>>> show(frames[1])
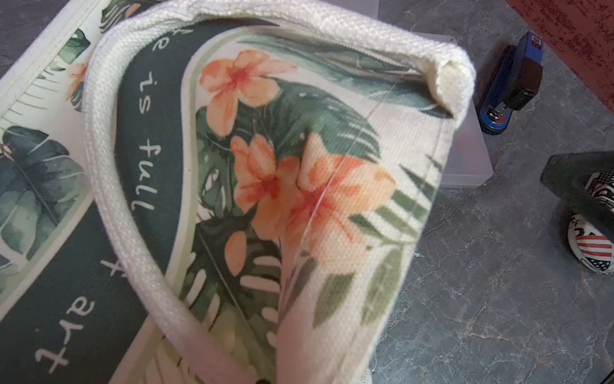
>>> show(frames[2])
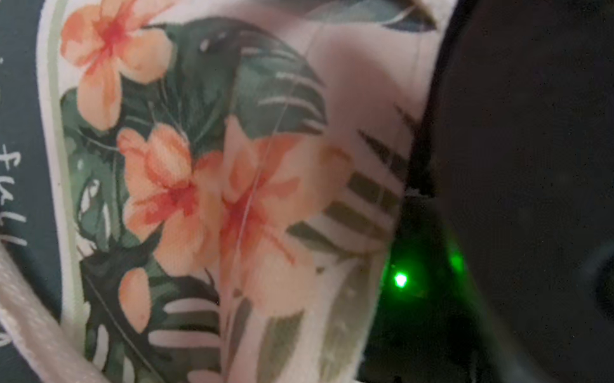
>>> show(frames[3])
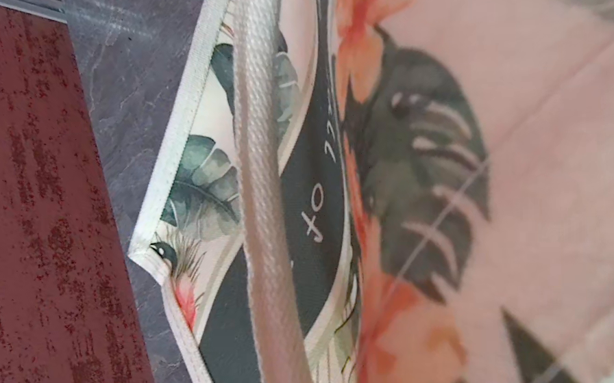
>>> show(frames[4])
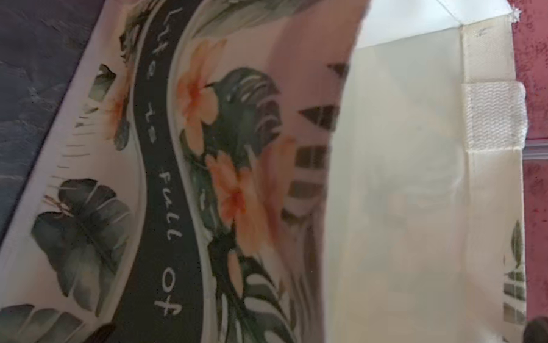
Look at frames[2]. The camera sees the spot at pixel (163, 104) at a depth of 11.1cm.
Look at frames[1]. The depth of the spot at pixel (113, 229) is 12.9cm.
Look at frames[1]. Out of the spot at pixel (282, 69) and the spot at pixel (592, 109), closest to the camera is the spot at pixel (282, 69).
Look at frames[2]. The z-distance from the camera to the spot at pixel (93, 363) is 11.3cm.
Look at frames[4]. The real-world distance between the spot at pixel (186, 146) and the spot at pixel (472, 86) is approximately 19.4cm.
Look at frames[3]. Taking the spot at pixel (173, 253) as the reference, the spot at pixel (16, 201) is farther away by 21.3cm.
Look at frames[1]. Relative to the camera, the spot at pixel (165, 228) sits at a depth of 13.3cm.
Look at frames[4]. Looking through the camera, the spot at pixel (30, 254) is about 26.6cm away.
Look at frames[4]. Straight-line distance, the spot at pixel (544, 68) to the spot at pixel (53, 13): 62.3cm.
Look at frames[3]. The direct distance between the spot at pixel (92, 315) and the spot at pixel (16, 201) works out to 13.6cm.
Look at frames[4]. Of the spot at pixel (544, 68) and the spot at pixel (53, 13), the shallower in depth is the spot at pixel (53, 13).
